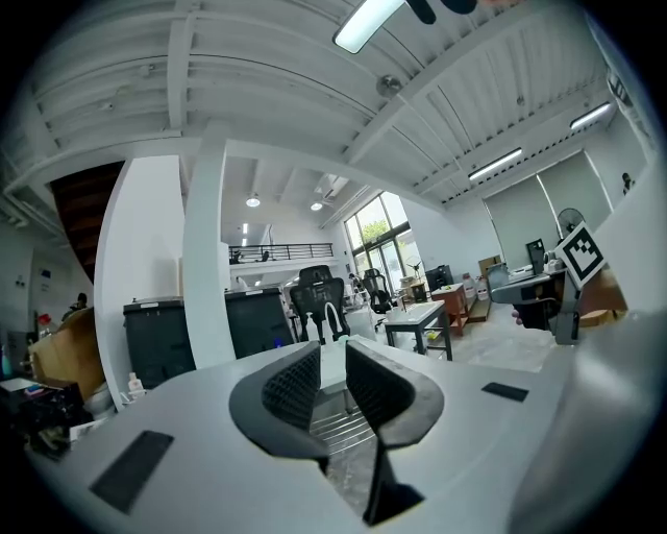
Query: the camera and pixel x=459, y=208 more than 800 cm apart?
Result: No.
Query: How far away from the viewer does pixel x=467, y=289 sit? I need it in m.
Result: Around 3.420 m.
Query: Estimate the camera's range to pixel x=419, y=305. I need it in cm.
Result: Somewhere near 180.4 cm.
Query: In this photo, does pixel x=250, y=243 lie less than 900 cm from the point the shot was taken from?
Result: Yes.
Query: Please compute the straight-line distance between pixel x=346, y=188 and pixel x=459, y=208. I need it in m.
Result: Approximately 4.551 m.
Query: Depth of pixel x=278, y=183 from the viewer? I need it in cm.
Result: The depth is 601.7 cm.
